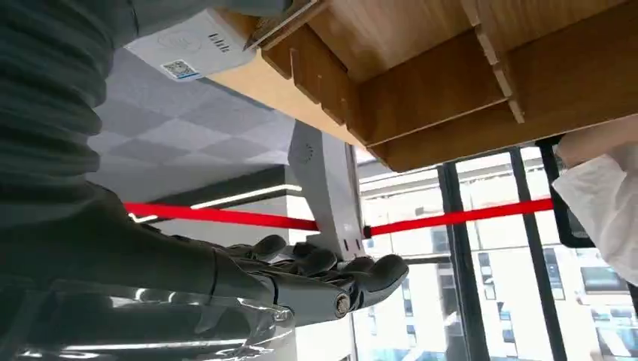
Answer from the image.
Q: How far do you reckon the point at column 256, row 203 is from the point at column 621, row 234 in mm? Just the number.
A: 3099
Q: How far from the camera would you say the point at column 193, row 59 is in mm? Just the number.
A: 267
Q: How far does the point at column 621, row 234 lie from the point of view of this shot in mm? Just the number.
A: 659
